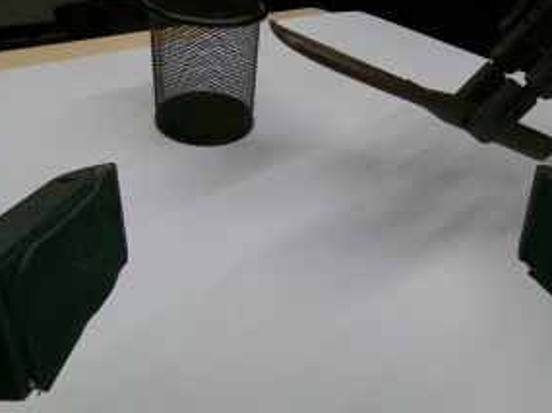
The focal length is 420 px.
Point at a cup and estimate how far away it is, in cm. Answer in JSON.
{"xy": [204, 20], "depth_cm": 27.1}
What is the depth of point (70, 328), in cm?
7.0
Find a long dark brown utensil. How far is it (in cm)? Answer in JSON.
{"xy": [452, 107], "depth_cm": 25.7}
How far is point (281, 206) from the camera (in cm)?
28.7
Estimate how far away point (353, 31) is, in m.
0.618
